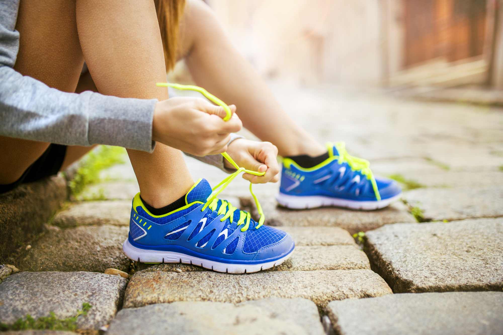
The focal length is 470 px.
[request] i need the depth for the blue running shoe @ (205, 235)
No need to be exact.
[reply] 73 cm.
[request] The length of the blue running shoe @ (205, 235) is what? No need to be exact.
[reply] 25 cm.
